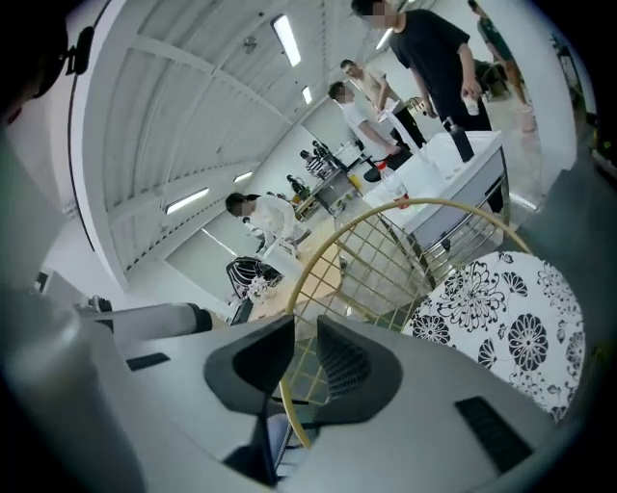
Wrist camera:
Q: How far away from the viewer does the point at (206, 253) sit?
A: 3.92 m
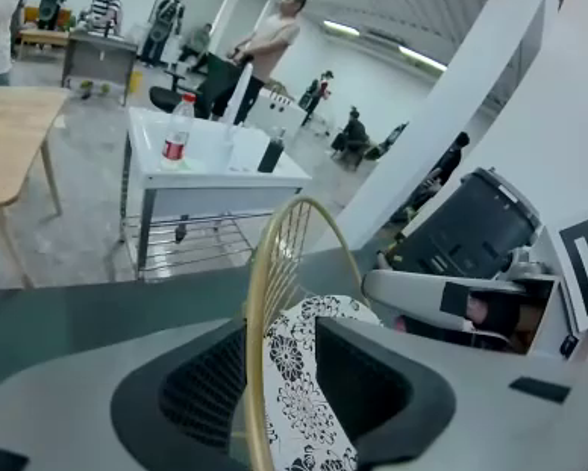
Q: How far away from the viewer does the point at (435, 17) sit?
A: 1.98 m
